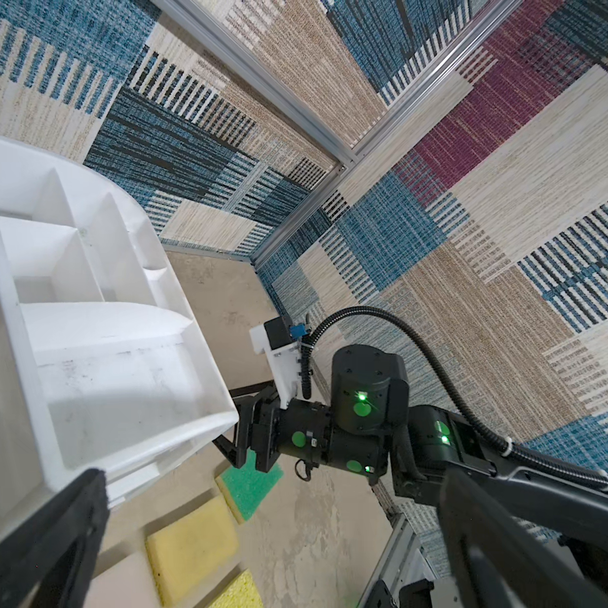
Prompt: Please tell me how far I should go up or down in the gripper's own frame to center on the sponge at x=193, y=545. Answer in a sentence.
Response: The TCP, moving up or down in the gripper's own frame to center on the sponge at x=193, y=545, needs to go 359 mm down.

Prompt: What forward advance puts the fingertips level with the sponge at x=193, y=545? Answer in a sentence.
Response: Along the gripper's pointing direction, the sponge at x=193, y=545 lies ahead of the fingertips by 181 mm.

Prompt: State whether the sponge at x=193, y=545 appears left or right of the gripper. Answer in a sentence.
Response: Horizontally, the sponge at x=193, y=545 is offset from the gripper to the left.

